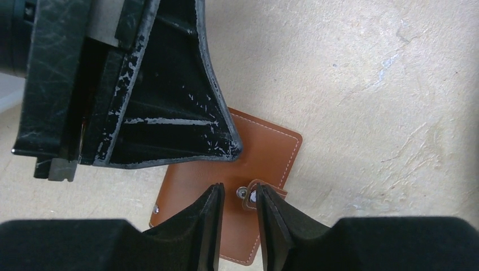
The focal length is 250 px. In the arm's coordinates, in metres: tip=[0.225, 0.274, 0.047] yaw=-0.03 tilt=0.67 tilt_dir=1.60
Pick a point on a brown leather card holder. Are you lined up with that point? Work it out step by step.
Brown leather card holder: at (271, 143)
Going straight down, the gripper lands at: (243, 167)
Error right in the image: about 0.019 m
Error up in the image: about 0.019 m
Image right, in the arm's axes = (cos(yaw), sin(yaw)) = (cos(-0.03), sin(-0.03)) = (1.000, -0.030)
Image up, in the arm's axes = (-sin(yaw), cos(yaw)) = (0.030, 1.000)
Move = error right * image right + error up * image up = 0.019 * (1.000, -0.030) + 0.019 * (0.030, 1.000) = (0.020, 0.018) m
Goal = tip + move = (0.225, 0.274) + (0.020, 0.018) = (0.245, 0.292) m
Length of the move = sqrt(0.020^2 + 0.018^2) = 0.027 m
Lined up (within 0.02 m)? 0.027 >= 0.02, so no
